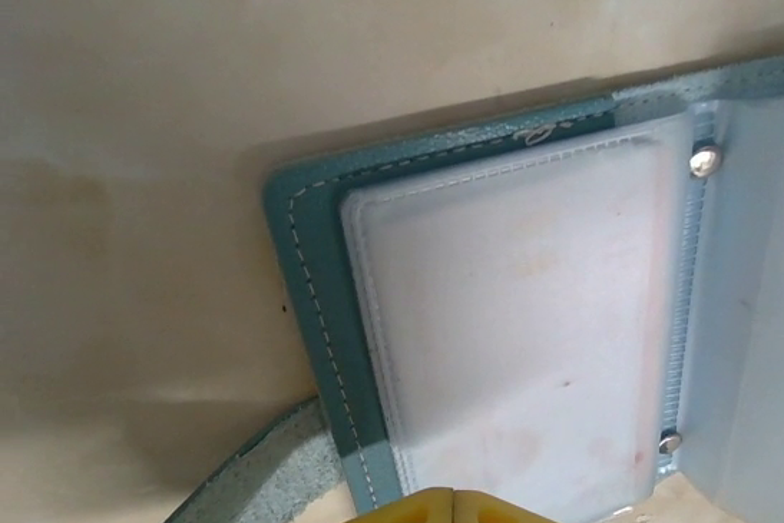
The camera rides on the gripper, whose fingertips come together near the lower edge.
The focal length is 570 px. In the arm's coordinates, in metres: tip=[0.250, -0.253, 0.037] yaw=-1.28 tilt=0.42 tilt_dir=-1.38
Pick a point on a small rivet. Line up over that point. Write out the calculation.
Small rivet: pixel (705, 162)
Going straight down, the gripper lands at: (416, 450)
Offset right in the picture ~ 0.057 m
Offset up in the picture ~ 0.050 m
Picture right, in the arm's axes = (cos(yaw), sin(yaw)) = (cos(-1.28), sin(-1.28)) = (0.287, -0.958)
Picture up, in the arm's axes = (-sin(yaw), cos(yaw)) = (0.958, 0.287)
Move = offset right * picture right + offset up * picture up = 0.057 * (0.287, -0.958) + 0.050 * (0.958, 0.287) = (0.064, -0.040) m
Goal = tip + move = (0.250, -0.253) + (0.064, -0.040) = (0.314, -0.293) m
Length of the move = sqrt(0.064**2 + (-0.040)**2) = 0.075 m
Already lined up (within 0.02 m)? 0.075 >= 0.02, so no
